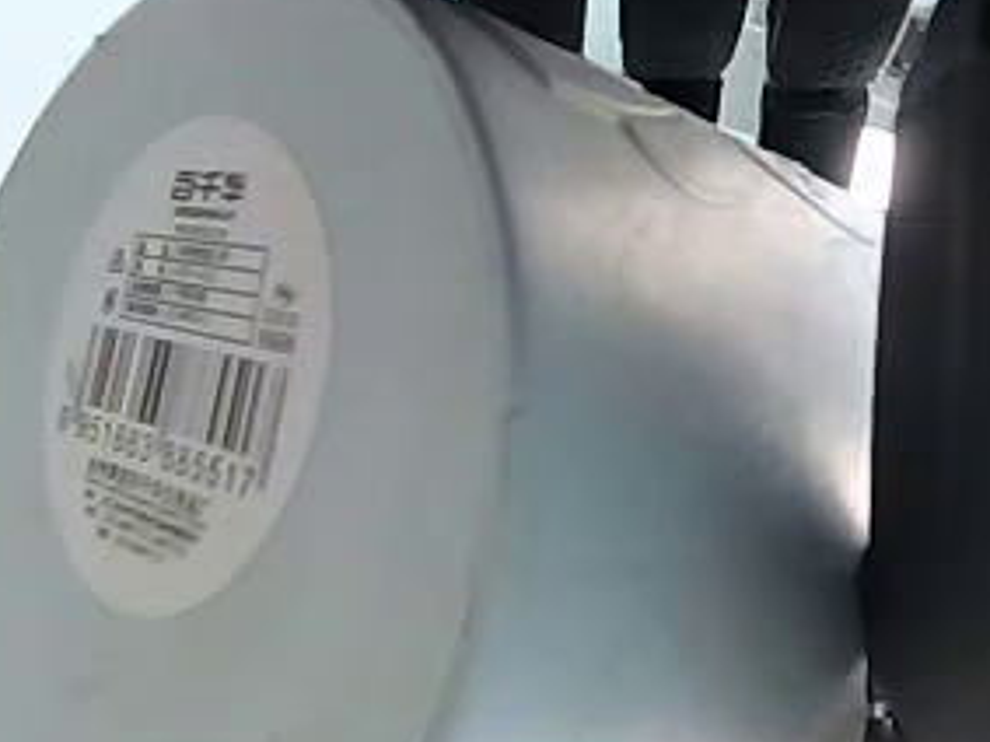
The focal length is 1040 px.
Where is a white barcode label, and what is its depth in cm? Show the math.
Location: (190, 355)
Edge pixels: (167, 614), (212, 119)
Size in the image = √((212 − 167)² + (614 − 119)²) = 497 px
True size ≈ 3.3 cm
Depth = focal length × true size / size in the image = 1040 × 3.3 / 497 = 6.9 cm
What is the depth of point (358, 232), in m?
0.06
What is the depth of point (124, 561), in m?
0.07
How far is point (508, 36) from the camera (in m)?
0.07
